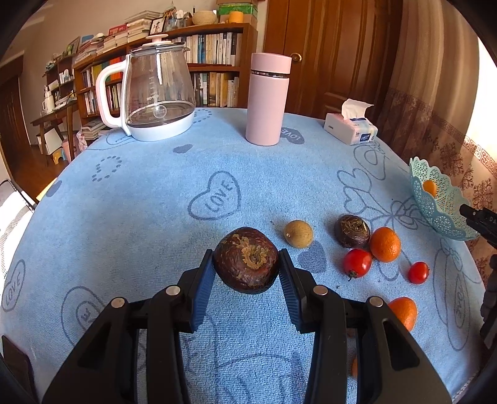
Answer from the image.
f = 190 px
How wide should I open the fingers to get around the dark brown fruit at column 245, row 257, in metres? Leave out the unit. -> 0.041
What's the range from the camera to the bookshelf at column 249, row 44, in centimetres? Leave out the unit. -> 75.1
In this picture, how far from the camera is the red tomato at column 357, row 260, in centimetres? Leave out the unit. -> 15.0
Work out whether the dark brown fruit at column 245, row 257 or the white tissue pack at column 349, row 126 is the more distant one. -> white tissue pack
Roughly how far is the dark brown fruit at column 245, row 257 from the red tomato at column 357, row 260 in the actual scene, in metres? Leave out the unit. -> 0.114
